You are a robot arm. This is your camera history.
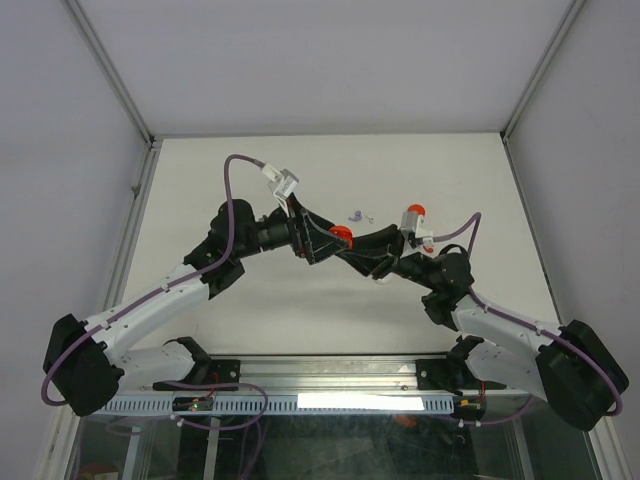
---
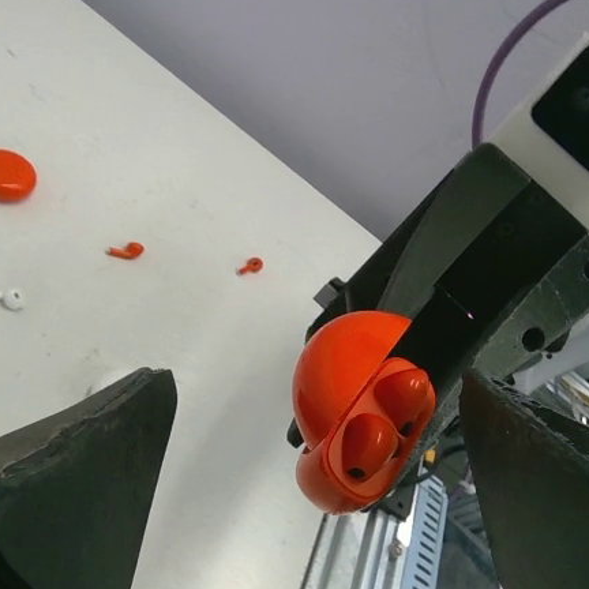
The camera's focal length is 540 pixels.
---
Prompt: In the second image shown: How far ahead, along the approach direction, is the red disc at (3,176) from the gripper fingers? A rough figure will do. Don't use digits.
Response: twenty-eight centimetres

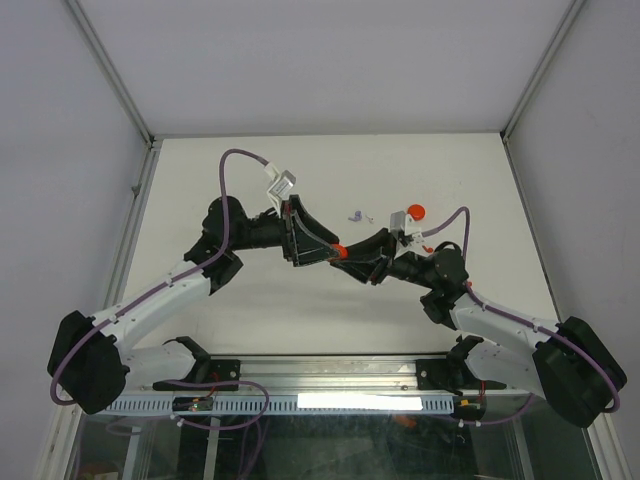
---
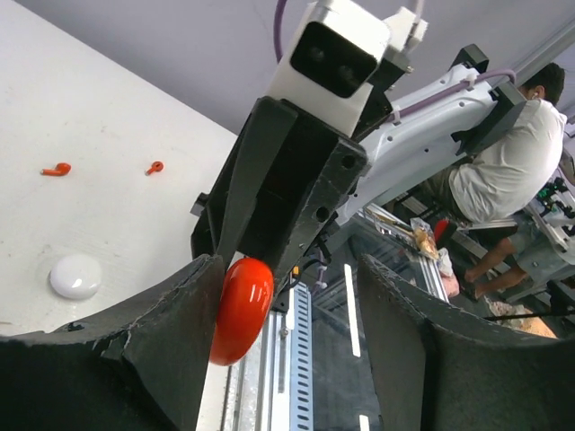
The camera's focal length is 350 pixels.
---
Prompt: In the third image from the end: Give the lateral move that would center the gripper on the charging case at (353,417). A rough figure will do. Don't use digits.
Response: right one centimetre

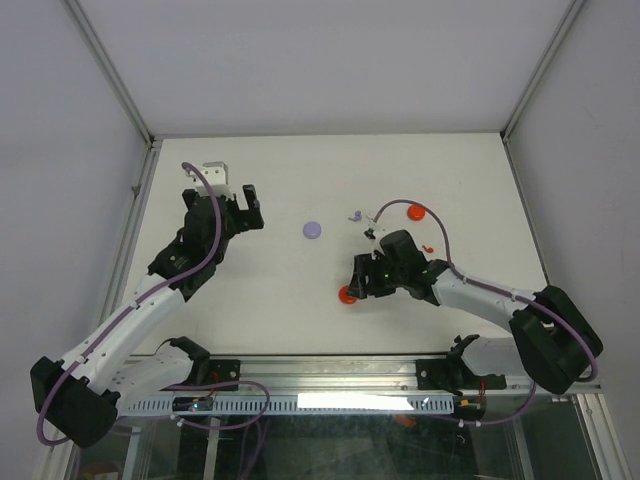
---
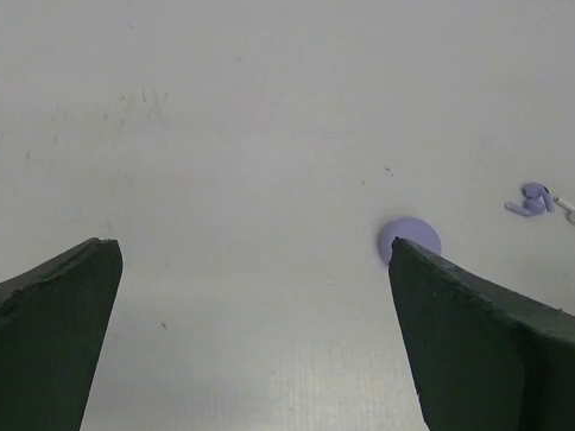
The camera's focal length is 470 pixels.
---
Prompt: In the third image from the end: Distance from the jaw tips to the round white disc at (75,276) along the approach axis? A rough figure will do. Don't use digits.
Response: ten centimetres

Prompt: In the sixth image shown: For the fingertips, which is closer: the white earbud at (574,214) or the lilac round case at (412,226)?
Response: the lilac round case

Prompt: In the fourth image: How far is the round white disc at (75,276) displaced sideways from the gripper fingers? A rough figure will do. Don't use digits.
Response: left twenty-two centimetres

